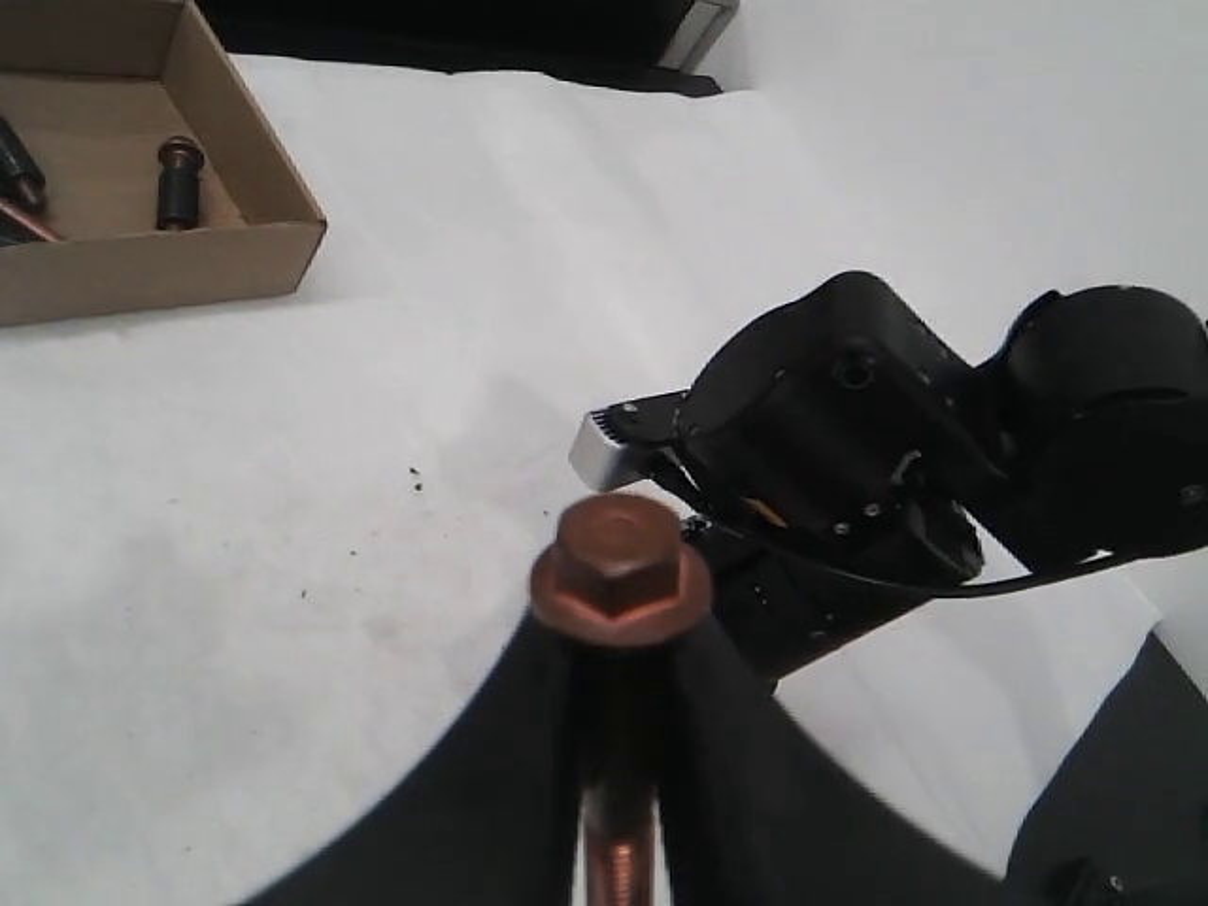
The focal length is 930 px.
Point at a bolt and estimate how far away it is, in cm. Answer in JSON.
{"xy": [618, 584], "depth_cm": 9.7}
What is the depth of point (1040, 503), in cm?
26.7
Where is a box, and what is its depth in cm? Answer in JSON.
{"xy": [102, 76], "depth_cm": 47.5}
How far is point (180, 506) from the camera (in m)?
0.367
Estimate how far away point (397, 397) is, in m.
0.460
